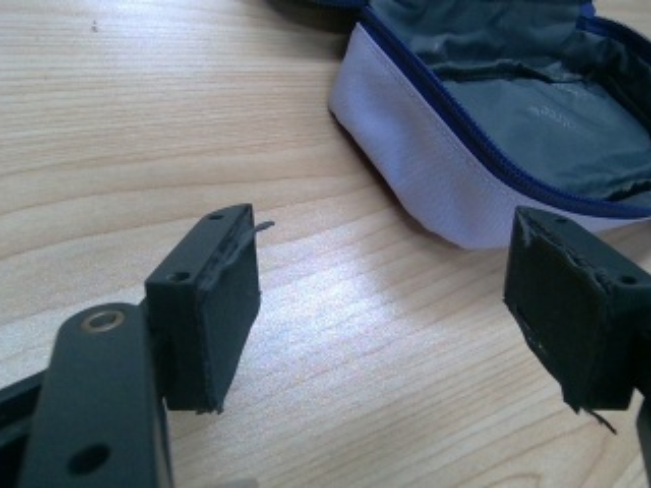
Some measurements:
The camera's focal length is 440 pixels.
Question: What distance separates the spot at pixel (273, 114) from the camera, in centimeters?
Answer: Its depth is about 18 cm.

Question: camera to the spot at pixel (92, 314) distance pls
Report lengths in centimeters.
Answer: I'd say 7 cm.

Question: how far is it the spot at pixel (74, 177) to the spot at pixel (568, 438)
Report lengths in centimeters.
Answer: Straight line: 18 cm.

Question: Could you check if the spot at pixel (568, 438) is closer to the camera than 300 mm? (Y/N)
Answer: Y

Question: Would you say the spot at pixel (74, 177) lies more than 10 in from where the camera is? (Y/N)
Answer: N

